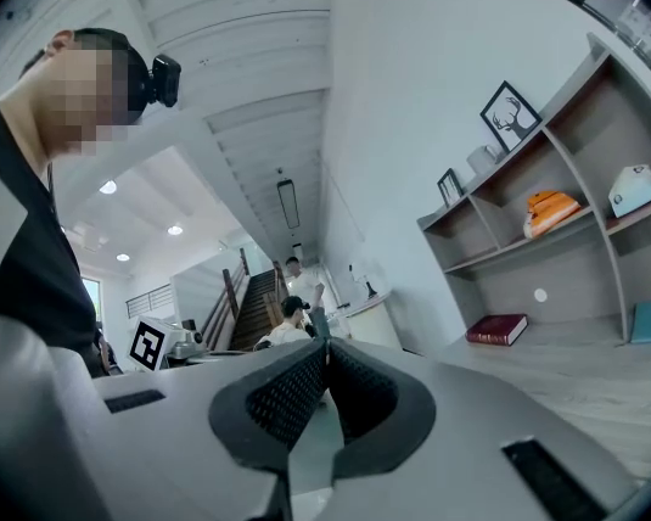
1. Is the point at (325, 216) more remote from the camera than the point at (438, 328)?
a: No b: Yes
b
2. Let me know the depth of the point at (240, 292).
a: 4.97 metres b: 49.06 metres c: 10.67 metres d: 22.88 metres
a
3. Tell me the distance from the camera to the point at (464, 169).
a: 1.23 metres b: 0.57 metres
b
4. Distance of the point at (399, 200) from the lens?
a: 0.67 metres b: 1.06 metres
b
